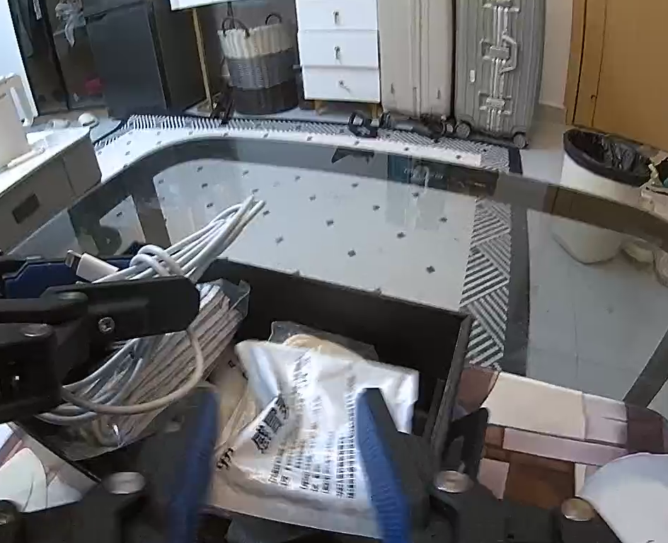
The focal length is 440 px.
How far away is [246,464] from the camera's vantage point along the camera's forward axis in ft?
0.385

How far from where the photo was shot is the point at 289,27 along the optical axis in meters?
1.806

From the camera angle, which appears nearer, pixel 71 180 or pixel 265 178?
pixel 265 178

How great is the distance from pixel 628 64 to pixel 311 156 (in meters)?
2.044

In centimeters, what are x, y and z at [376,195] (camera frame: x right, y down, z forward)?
(4.3, -7.6, 43.0)

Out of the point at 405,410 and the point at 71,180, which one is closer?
the point at 405,410

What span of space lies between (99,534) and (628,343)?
1.045ft

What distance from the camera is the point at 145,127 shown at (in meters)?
1.987

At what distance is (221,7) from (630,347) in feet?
7.801

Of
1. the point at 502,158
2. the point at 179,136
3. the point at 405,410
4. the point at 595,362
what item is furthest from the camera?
the point at 179,136

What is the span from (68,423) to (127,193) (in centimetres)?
38.8

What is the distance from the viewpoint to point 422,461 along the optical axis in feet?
0.290

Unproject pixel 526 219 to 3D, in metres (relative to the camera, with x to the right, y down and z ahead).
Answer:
(0.188, -0.051, 0.394)

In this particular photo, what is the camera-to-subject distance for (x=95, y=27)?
1.834m

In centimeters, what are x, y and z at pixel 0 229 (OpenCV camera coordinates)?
(-71.3, -10.2, 73.3)

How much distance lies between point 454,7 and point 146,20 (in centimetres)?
142.7

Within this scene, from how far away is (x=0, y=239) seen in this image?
2.409 feet

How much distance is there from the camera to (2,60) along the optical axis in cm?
216.1

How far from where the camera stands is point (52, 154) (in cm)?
84.5

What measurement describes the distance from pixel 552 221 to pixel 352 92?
156.0 centimetres

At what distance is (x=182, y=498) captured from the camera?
2.96 inches

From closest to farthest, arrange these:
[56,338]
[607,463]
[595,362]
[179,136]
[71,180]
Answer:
[56,338], [607,463], [595,362], [71,180], [179,136]

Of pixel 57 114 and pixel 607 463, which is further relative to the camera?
pixel 57 114
